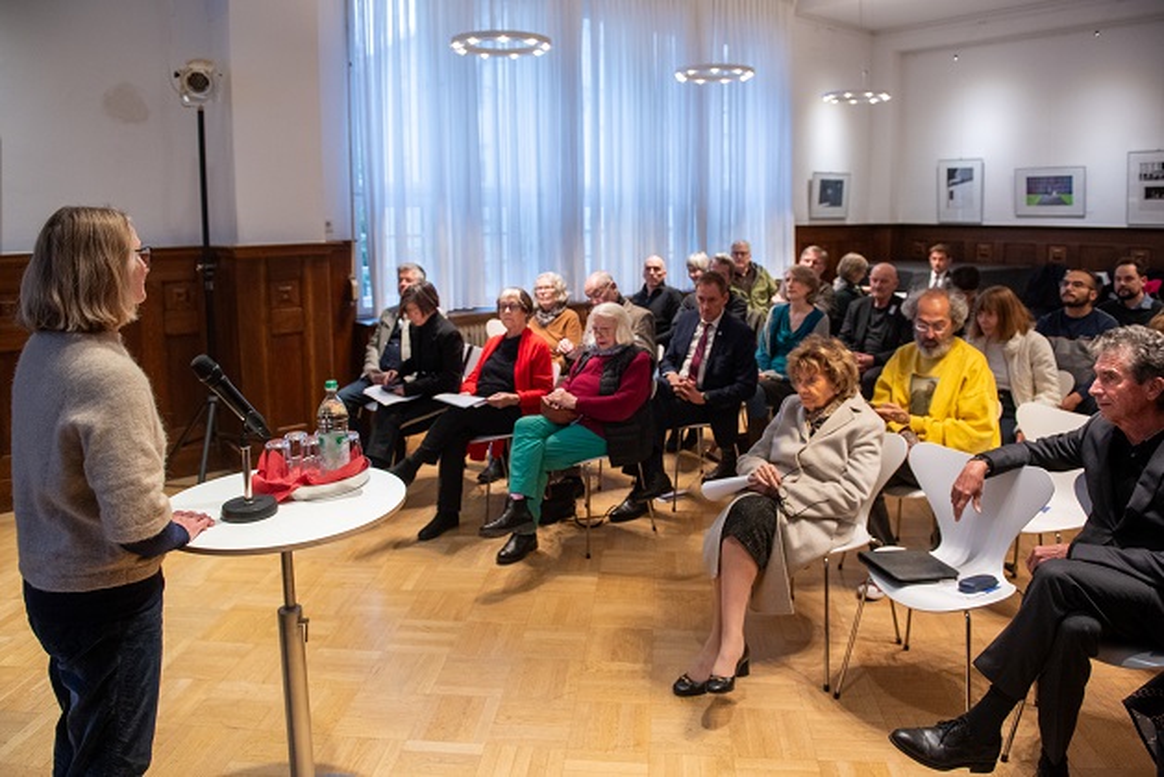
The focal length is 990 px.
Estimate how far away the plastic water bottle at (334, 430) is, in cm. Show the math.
Edges: (331, 379), (333, 470)
Actual size across the view ~ 25.1 cm
Size in pixels = sqrt((333 - 331)**2 + (470 - 379)**2) = 91 px
Distance = focal length * actual size / size in pixels = 990 * 25.1 / 91 = 273.1 cm
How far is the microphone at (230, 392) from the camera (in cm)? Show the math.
Edges: (194, 357), (270, 439)
Actual size across the view ~ 27.6 cm
Size in pixels = sqrt((270 - 194)**2 + (439 - 357)**2) = 112 px
Distance = focal length * actual size / size in pixels = 990 * 27.6 / 112 = 244.0 cm
